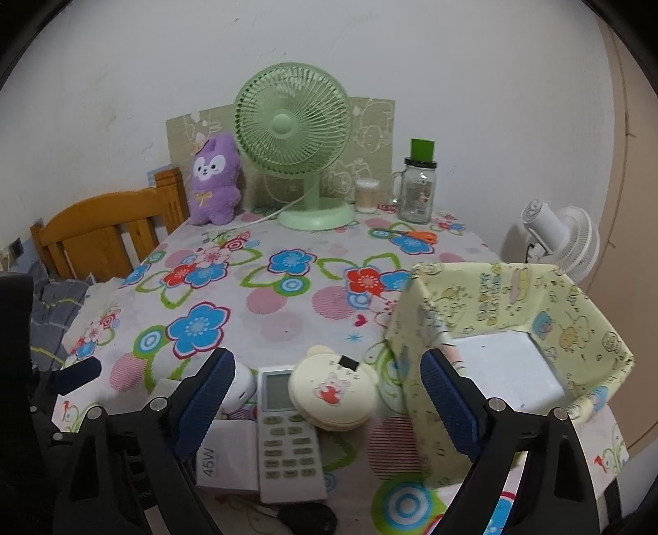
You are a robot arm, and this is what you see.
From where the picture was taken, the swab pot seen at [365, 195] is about 552 mm away.
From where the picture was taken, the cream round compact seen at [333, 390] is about 185 mm away.
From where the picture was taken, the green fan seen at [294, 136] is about 356 mm away.
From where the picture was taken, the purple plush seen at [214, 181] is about 494 mm away.
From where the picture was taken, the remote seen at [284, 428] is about 161 mm away.
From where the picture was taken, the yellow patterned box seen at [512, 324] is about 223 mm away.
